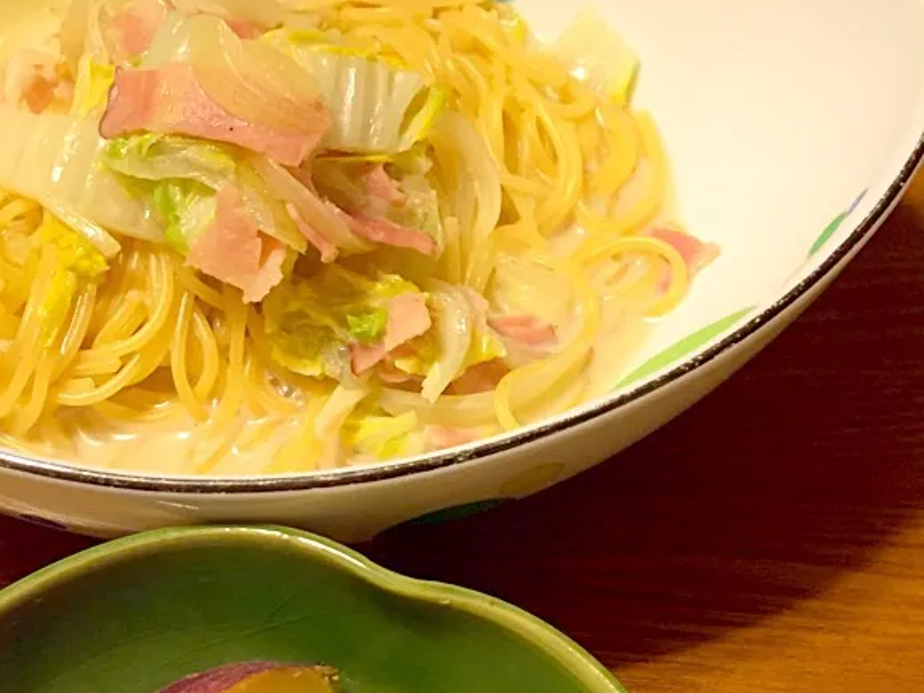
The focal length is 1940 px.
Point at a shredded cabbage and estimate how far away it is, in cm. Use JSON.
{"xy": [58, 169], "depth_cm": 40.2}
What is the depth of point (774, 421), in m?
0.401
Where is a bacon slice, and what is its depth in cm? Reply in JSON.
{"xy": [196, 114], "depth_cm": 38.0}
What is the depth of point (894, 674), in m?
0.370
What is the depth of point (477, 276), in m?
0.412
